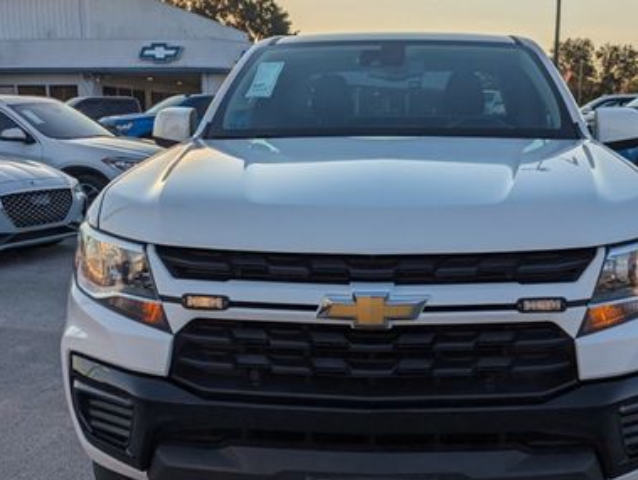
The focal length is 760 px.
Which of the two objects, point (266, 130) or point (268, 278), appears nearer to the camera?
point (268, 278)

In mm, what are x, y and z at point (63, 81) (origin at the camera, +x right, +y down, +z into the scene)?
(-13310, -8236, 40893)

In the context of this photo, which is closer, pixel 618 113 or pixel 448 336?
pixel 448 336

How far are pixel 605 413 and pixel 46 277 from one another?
5.85 m

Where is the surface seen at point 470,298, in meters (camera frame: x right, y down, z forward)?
(0.39, 0.15, 1.89)

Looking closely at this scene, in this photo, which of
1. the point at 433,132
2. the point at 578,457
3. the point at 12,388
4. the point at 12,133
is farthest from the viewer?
the point at 12,133

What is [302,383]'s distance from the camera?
1.97m

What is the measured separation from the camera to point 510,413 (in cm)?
187

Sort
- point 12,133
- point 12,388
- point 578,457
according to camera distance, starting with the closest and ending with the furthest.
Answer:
point 578,457, point 12,388, point 12,133

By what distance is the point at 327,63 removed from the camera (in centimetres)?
356

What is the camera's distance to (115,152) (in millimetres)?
9315

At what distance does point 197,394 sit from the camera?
6.50 ft

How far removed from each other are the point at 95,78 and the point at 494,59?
132 feet

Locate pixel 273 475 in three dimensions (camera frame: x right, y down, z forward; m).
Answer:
(-0.11, 0.60, 1.91)

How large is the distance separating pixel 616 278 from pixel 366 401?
75 centimetres

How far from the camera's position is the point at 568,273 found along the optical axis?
1.93 m

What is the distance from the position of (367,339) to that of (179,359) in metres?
0.51

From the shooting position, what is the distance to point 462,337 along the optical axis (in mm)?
1920

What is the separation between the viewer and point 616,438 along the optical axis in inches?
74.8

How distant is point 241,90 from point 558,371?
209 cm

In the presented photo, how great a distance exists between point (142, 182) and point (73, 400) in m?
0.70

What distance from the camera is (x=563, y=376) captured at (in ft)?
6.27
